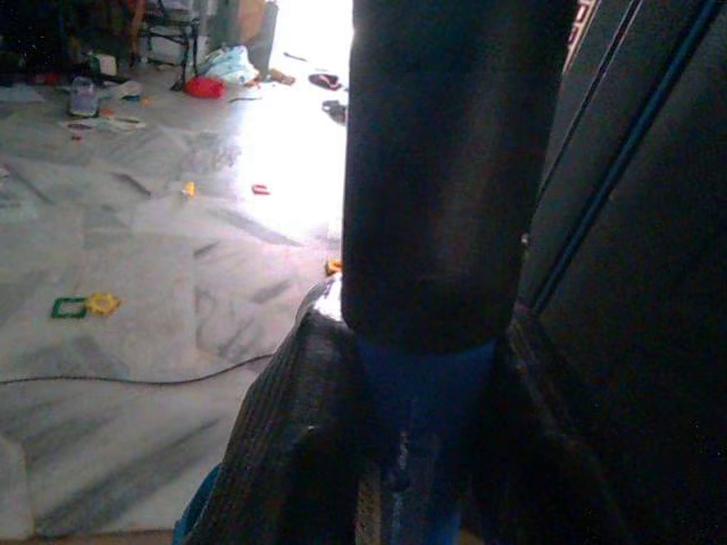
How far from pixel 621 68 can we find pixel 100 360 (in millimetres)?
1105

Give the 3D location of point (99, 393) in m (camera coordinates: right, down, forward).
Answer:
(-0.553, 0.267, 0.970)

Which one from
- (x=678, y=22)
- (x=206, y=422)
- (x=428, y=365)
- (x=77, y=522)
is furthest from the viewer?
(x=206, y=422)

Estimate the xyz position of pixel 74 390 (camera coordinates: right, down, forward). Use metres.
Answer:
(-0.601, 0.258, 0.963)

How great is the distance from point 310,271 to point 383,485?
1454mm

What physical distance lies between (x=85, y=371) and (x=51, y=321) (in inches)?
7.50

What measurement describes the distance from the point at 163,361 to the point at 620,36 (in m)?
1.054

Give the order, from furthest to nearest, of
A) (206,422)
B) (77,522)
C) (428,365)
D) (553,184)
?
1. (206,422)
2. (77,522)
3. (553,184)
4. (428,365)

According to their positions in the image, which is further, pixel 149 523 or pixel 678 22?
pixel 149 523

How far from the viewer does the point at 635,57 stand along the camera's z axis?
476mm

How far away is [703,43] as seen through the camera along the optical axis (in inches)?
18.02

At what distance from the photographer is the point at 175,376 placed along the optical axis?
105.3cm

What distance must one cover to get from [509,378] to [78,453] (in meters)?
1.022

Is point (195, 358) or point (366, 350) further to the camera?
point (195, 358)

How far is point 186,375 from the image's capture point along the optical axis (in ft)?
3.489

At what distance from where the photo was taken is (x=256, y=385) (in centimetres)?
6.8

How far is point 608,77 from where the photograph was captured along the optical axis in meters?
0.488

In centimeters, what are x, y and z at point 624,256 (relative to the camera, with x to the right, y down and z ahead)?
(32.1, -1.2, 57.1)

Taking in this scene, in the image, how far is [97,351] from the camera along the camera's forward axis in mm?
1058

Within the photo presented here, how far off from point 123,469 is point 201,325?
16.32 inches

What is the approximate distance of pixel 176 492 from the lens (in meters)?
0.846

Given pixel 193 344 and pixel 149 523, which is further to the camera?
pixel 193 344

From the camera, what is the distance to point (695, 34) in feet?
1.497
